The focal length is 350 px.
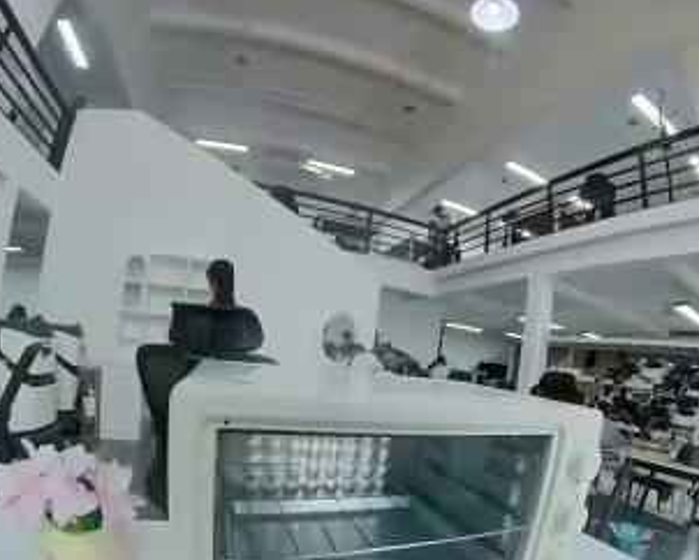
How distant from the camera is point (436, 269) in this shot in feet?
22.632

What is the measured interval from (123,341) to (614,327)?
30.159 ft

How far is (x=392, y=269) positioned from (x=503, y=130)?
3222 millimetres

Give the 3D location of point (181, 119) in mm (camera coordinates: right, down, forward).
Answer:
(-3813, -3958, 7892)

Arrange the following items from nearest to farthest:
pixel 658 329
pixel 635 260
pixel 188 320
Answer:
1. pixel 188 320
2. pixel 635 260
3. pixel 658 329

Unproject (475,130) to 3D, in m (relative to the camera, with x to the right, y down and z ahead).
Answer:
(2.412, -2.994, 6.813)

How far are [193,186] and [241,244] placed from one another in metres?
0.905

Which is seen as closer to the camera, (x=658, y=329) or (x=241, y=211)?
(x=241, y=211)

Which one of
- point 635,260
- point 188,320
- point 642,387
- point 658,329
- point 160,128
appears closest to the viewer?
point 188,320

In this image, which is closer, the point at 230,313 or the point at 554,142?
the point at 230,313

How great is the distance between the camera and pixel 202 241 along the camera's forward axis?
3.918m

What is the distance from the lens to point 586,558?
0.431m

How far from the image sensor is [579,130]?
6.298 m

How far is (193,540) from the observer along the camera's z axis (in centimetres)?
17.2

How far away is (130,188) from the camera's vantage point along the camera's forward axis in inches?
148.40

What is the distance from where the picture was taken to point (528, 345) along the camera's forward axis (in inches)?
168.75

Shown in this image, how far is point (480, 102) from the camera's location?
666.8cm

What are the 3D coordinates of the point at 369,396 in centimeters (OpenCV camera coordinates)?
(1.5, 8.3, 24.1)

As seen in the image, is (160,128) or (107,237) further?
(160,128)

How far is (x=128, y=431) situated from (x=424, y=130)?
27.213ft

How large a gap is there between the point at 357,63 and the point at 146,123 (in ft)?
13.539

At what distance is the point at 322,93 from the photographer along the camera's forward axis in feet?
24.231

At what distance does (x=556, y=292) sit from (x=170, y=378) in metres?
5.771
